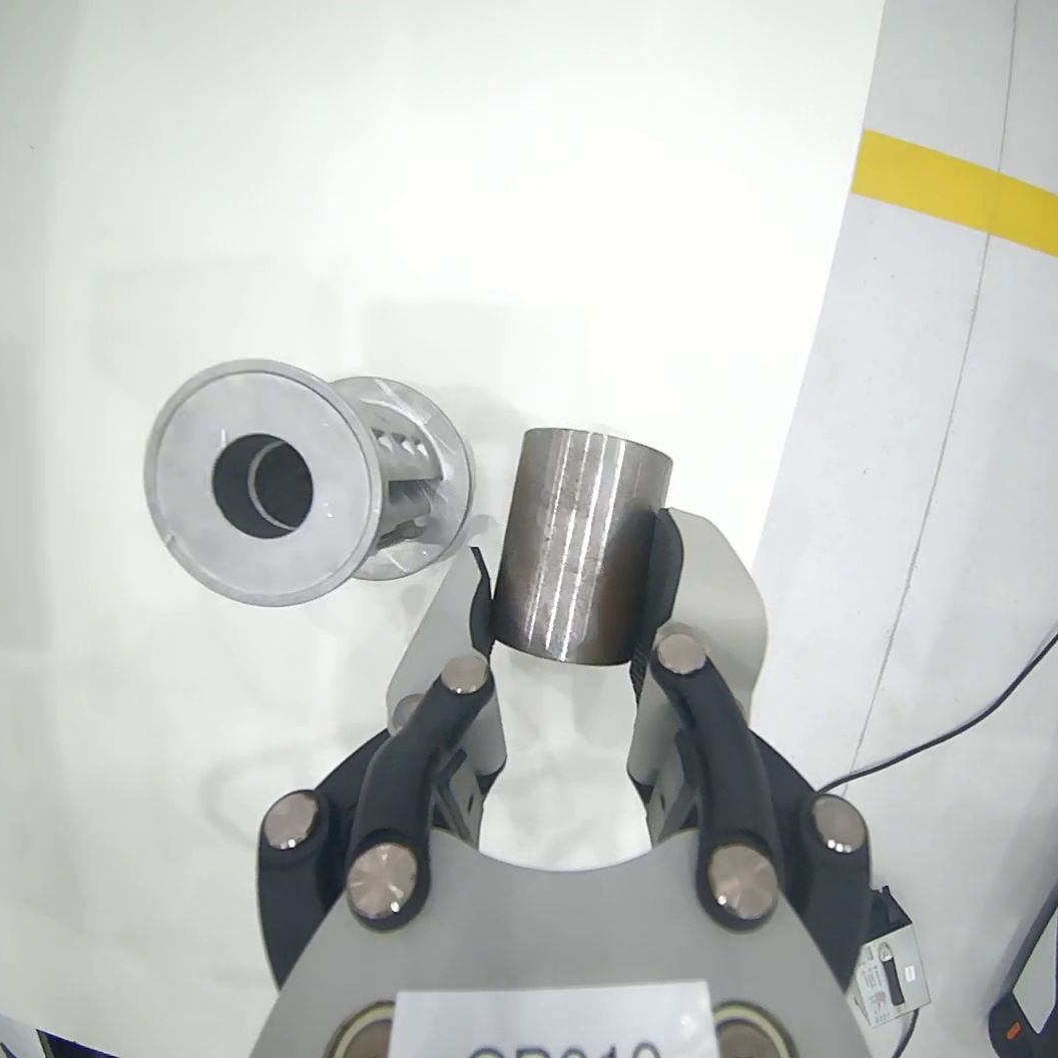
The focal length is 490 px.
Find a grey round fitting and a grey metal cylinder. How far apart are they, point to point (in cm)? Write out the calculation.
Grey round fitting: at (286, 483), depth ≈ 10.3 cm
Grey metal cylinder: at (588, 497), depth ≈ 10.5 cm
Gap across the image ≈ 6.5 cm
Depth gap = 10.5 - 10.3 = 0.2 cm
Straight-line distance = √(gap across the image² + depth gap²) = √(6.5² + 0.2²) = 6.5 cm
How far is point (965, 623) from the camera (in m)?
0.712
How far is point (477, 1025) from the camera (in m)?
0.046
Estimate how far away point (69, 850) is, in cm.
17.5
